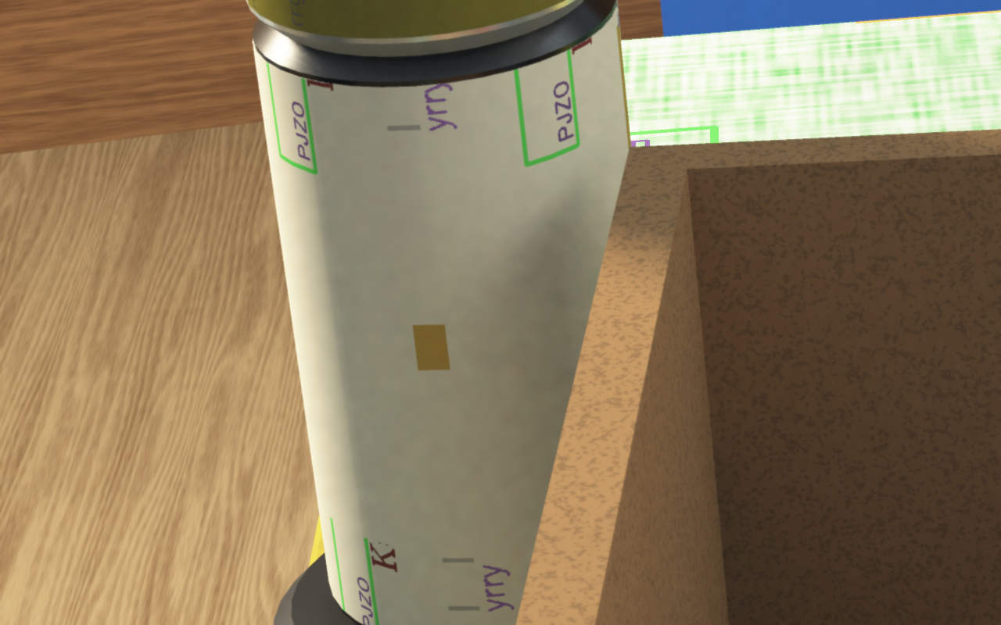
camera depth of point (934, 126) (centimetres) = 111.5
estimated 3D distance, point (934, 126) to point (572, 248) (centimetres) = 43.3
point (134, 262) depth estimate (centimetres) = 297.6
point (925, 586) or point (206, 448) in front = point (925, 586)
